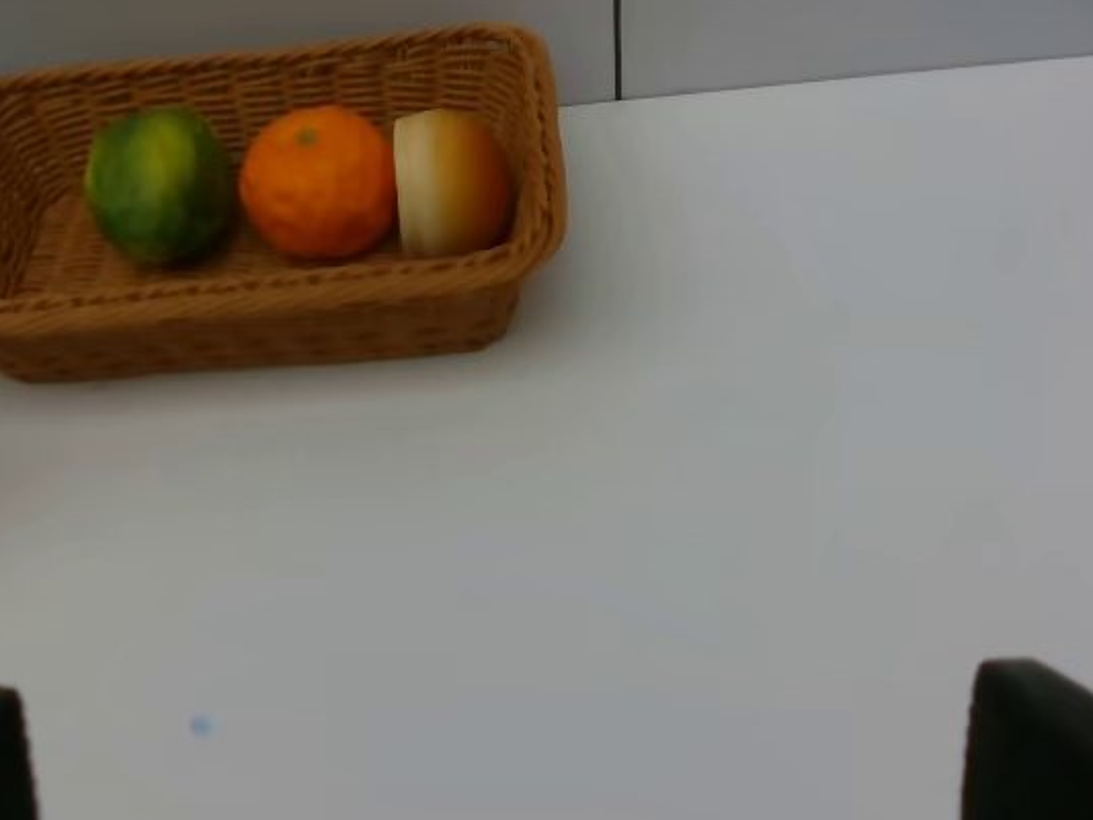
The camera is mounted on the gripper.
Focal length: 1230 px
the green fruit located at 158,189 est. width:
0.058 metres
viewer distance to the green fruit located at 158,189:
0.497 metres
